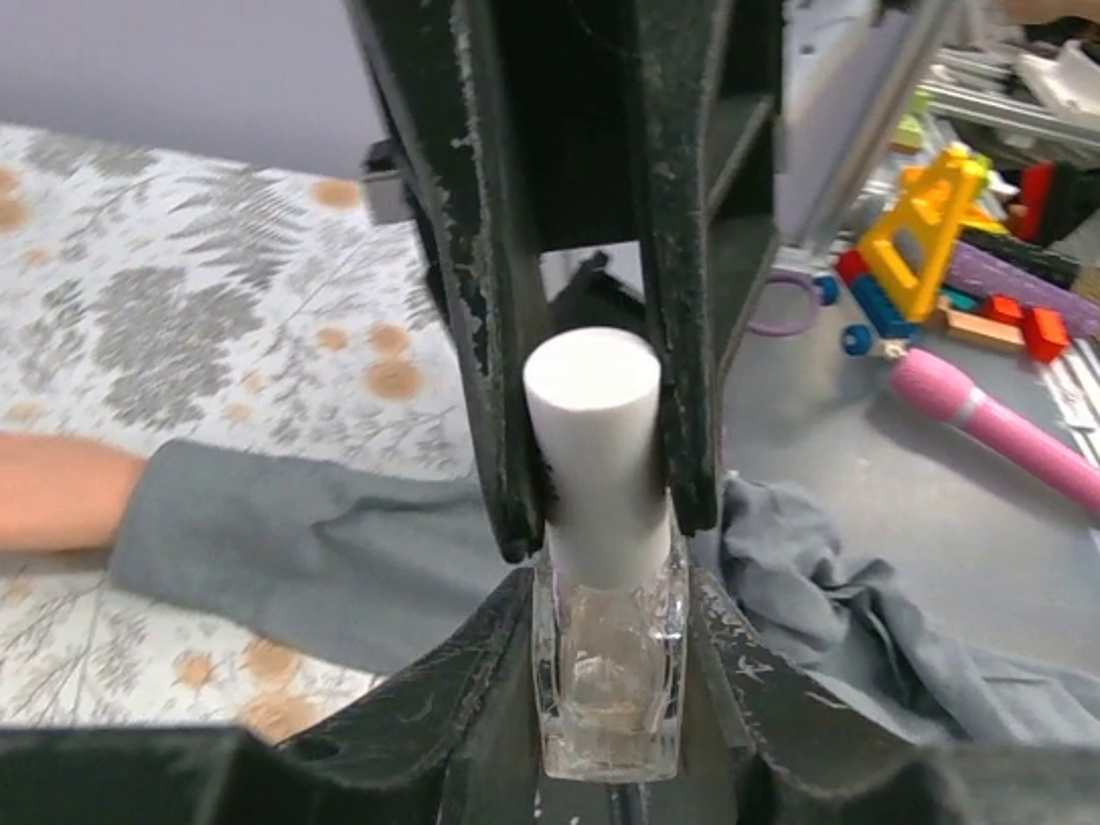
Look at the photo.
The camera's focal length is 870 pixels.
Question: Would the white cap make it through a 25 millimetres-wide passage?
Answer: Yep.

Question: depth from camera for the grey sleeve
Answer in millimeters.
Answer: 471 millimetres.

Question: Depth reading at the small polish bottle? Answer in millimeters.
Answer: 110 millimetres.

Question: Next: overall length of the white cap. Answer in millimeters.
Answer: 33 millimetres.

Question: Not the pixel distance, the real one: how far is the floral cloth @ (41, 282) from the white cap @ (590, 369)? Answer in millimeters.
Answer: 623 millimetres.

